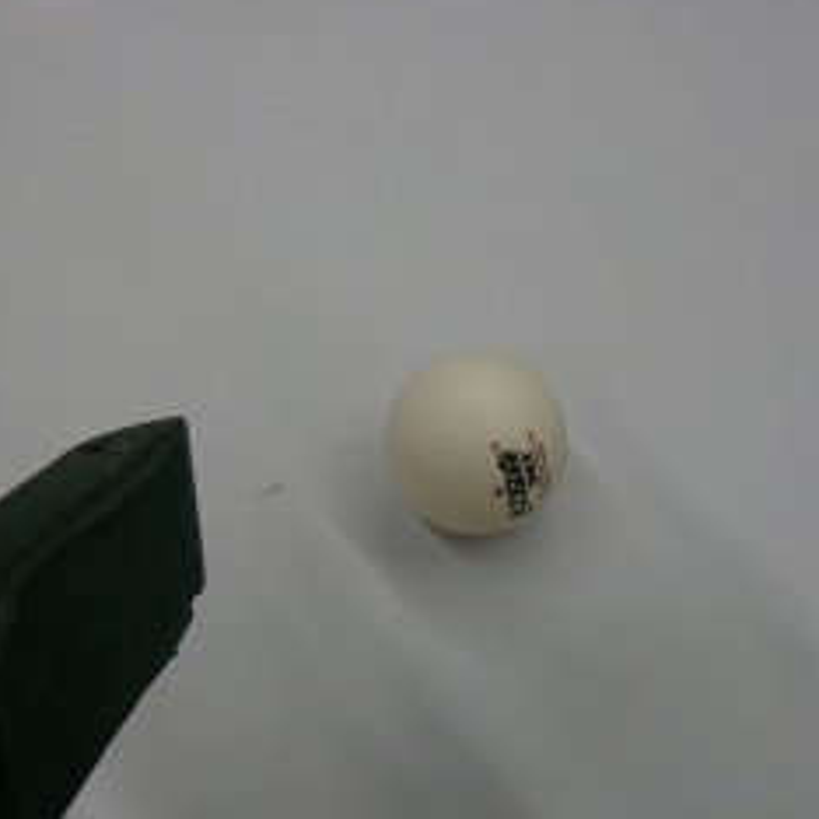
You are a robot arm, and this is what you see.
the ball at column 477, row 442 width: 37 mm
